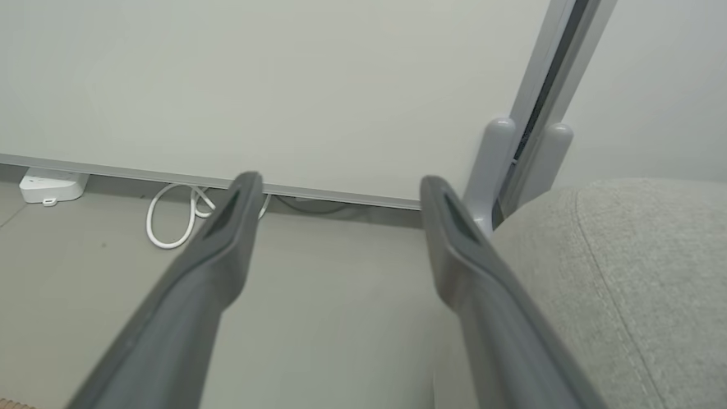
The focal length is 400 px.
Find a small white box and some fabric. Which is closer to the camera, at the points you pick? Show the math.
Small white box: at (48, 186), depth ≈ 67.0 cm
Fabric: at (692, 280), depth ≈ 19.3 cm
Comparison: 19.3 < 67.0
Closer: fabric
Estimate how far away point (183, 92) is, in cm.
55.8
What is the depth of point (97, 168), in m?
0.65
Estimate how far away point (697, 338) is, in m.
0.17
